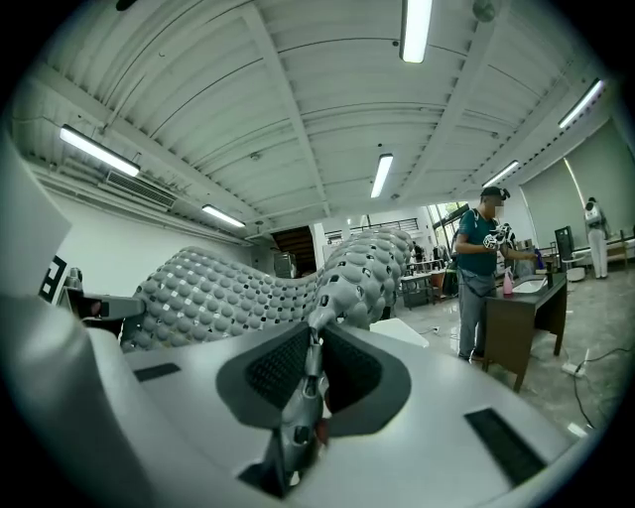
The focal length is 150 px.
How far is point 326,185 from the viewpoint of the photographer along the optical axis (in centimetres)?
284.8

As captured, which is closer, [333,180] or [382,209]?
[333,180]

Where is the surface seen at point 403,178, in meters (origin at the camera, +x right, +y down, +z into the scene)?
(1.839, -1.578, 2.788)

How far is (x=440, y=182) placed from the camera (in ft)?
9.684

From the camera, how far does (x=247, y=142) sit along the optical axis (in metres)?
1.559

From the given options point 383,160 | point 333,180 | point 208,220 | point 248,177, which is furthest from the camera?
point 208,220

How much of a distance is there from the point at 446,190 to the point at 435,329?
3809mm

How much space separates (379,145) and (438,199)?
3.145 meters

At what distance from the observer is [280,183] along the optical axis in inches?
101.37

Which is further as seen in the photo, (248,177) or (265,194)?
(265,194)

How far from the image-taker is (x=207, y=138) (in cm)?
131.0

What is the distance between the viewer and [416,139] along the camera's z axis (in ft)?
5.647

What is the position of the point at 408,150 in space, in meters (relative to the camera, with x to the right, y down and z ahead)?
(1.481, -1.657, 1.964)

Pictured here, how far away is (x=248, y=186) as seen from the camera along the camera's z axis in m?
2.468

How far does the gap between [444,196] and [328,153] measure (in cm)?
399.3

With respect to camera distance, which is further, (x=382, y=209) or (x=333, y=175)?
(x=382, y=209)

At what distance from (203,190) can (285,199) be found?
1.652 metres

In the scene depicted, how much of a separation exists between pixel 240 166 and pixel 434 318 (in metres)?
4.331

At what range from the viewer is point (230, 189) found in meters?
2.427

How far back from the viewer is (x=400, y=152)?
202.3 cm

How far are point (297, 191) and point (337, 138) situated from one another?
1.432 meters

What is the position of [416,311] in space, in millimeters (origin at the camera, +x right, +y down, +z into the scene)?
(2346, 1427, 3067)

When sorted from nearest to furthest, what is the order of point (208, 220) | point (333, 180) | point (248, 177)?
point (248, 177), point (333, 180), point (208, 220)
